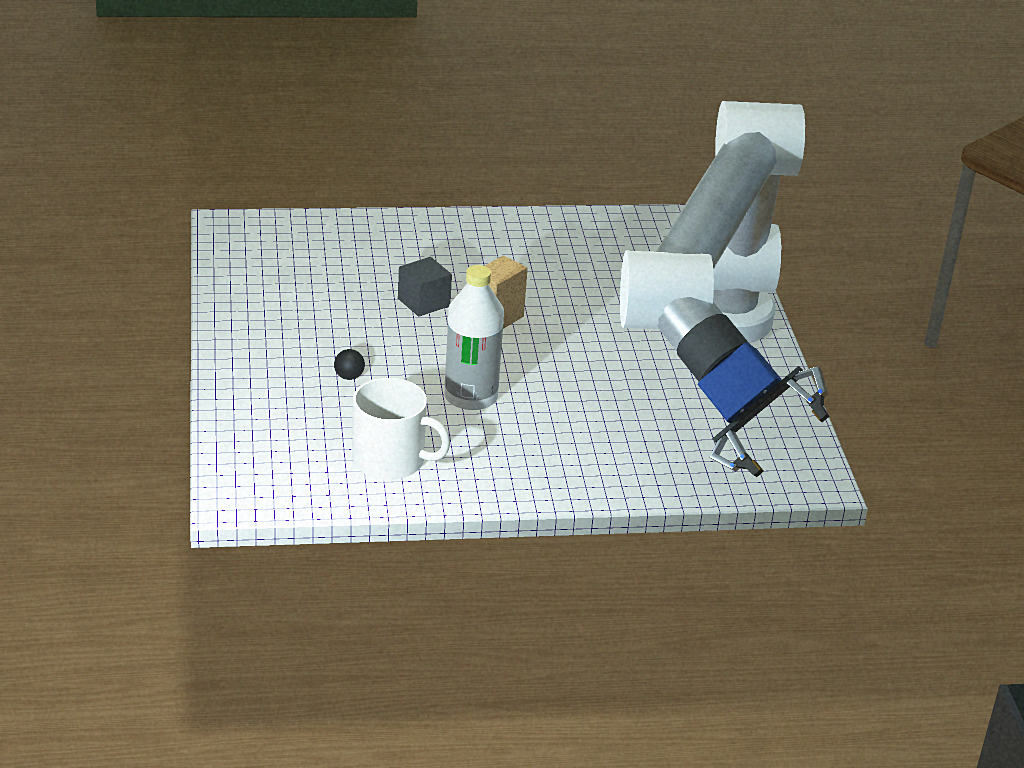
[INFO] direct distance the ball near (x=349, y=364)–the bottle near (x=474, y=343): 0.18 m
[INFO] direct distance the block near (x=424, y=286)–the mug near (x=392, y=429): 0.36 m
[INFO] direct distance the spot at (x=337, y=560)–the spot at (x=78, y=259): 1.12 m
